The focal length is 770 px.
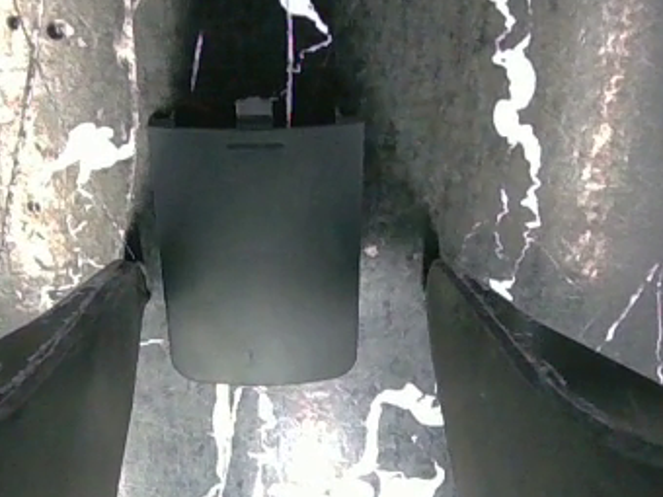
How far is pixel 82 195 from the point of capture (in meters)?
0.142

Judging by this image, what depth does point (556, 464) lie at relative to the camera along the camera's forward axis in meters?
0.080

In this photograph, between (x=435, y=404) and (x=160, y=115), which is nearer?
(x=160, y=115)

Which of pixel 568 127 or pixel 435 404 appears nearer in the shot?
pixel 568 127

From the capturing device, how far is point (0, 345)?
0.328 ft

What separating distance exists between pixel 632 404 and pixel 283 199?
71 millimetres

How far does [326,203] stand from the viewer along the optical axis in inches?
5.40

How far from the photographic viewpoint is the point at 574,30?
0.131 metres

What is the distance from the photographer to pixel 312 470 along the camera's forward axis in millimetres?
181

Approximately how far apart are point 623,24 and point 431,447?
0.329 feet

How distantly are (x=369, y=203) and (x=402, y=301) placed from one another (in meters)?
0.024

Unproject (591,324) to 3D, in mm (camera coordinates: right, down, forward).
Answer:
(54, 16, 163)

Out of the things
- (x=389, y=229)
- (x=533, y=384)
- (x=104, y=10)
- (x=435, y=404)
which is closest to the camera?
(x=533, y=384)

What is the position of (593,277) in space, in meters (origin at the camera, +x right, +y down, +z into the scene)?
(0.053, 0.006, 0.158)

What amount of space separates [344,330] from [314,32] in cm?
5.8

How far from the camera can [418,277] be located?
15.5 cm

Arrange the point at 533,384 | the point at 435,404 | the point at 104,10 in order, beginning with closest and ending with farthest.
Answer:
1. the point at 533,384
2. the point at 104,10
3. the point at 435,404

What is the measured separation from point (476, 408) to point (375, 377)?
56mm

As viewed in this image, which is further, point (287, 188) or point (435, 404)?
point (435, 404)

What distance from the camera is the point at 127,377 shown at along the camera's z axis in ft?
0.443

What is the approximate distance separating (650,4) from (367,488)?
4.76 inches

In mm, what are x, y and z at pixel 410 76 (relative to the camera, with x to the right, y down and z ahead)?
(14, -30, 134)

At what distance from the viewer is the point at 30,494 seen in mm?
86
